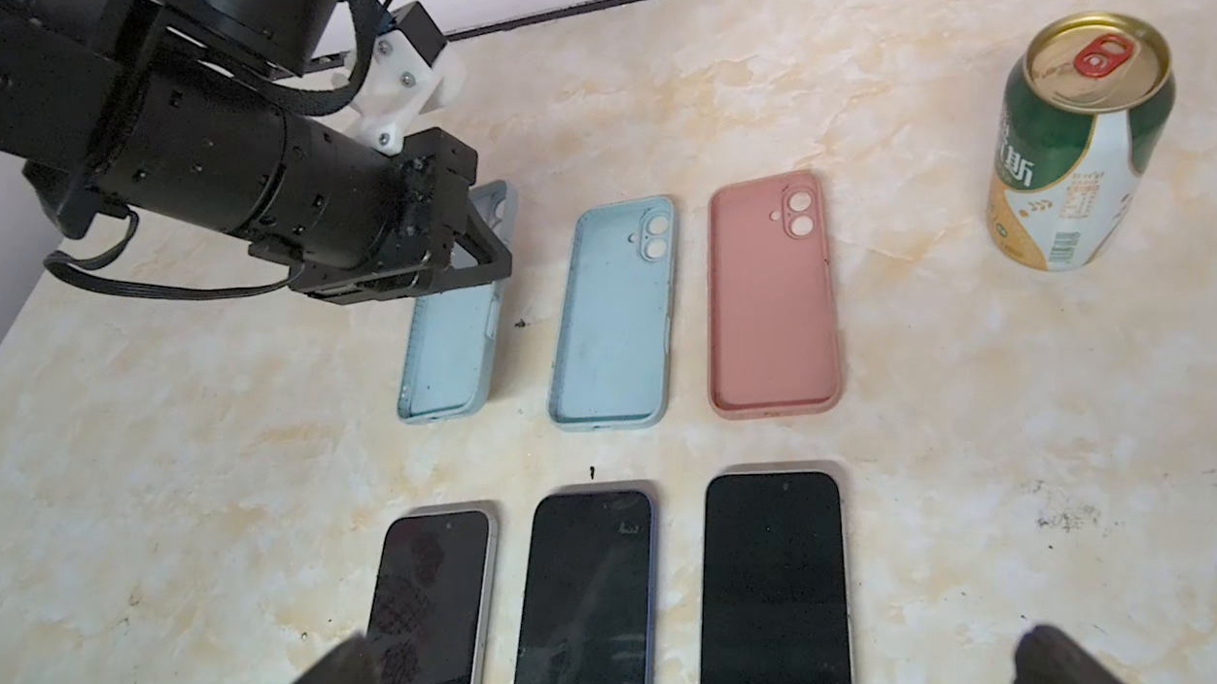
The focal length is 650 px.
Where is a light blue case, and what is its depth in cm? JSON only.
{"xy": [608, 389], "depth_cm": 39.6}
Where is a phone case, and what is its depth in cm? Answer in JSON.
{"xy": [770, 263], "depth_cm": 40.4}
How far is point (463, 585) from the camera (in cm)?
35.8
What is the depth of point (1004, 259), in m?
0.367
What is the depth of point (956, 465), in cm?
32.3
